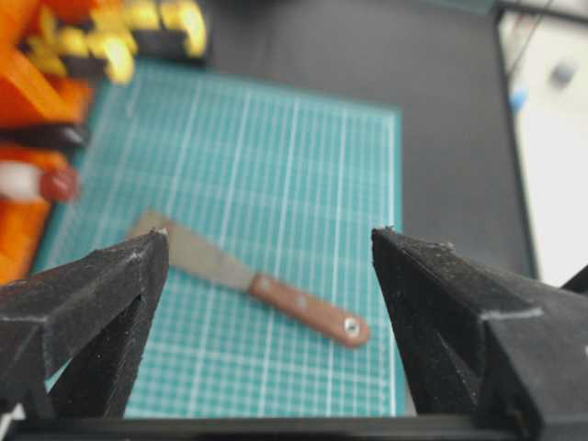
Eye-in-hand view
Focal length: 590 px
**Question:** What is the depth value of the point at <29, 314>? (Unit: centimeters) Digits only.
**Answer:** 8.6

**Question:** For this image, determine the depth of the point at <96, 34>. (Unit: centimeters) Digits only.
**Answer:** 36.8

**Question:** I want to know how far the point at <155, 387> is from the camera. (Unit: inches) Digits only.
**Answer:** 16.7

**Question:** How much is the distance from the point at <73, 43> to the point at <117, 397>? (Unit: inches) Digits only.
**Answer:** 11.4

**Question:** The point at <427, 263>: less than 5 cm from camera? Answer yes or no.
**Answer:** No.

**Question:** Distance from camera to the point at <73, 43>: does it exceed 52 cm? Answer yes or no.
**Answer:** No.

